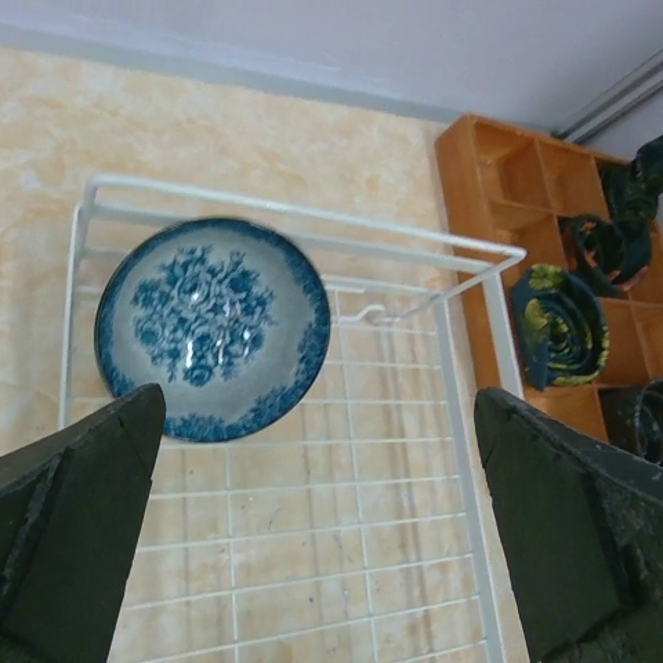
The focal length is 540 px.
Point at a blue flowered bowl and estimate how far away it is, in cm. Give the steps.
Location: (216, 314)
Edge pixels: (124, 261), (304, 394)
Size in the image = √((304 - 124)² + (394 - 261)²) = 224 px
Real size ≈ 11.7 cm
Depth = focal length · real size / size in the image = 540 · 11.7 / 224 = 28.2 cm
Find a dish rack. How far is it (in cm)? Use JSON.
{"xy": [319, 537], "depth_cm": 36.6}
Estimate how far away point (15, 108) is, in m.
0.360
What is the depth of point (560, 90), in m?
0.595
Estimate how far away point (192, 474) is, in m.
0.342
